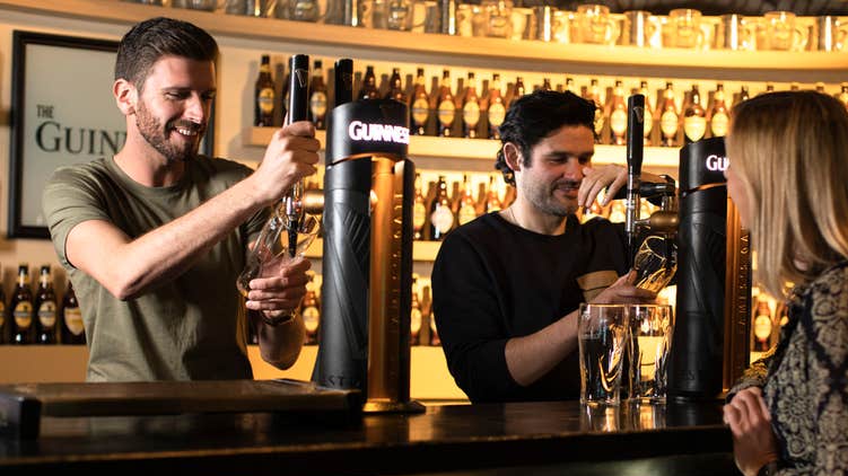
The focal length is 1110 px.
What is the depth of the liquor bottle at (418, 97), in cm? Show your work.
Opposite edges: (419, 68), (419, 134)
Actual span ≈ 28.2 cm
Span in pixels = 134 - 68 = 66 px
Depth = focal length · actual span / span in pixels = 1110 · 28.2 / 66 = 474.3 cm
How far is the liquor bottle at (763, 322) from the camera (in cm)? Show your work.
Opposite edges: (762, 294), (760, 351)
Actual span ≈ 26.1 cm
Span in pixels = √((762 - 760)² + (351 - 294)²) = 57 px
Depth = focal length · actual span / span in pixels = 1110 · 26.1 / 57 = 508.3 cm
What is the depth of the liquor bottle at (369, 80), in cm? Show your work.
Opposite edges: (369, 65), (369, 98)
Actual span ≈ 13.7 cm
Span in pixels = 98 - 65 = 33 px
Depth = focal length · actual span / span in pixels = 1110 · 13.7 / 33 = 460.8 cm
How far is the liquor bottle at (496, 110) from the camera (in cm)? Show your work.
Opposite edges: (497, 74), (494, 139)
Actual span ≈ 27.6 cm
Span in pixels = √((497 - 494)² + (139 - 74)²) = 65 px
Depth = focal length · actual span / span in pixels = 1110 · 27.6 / 65 = 471.3 cm
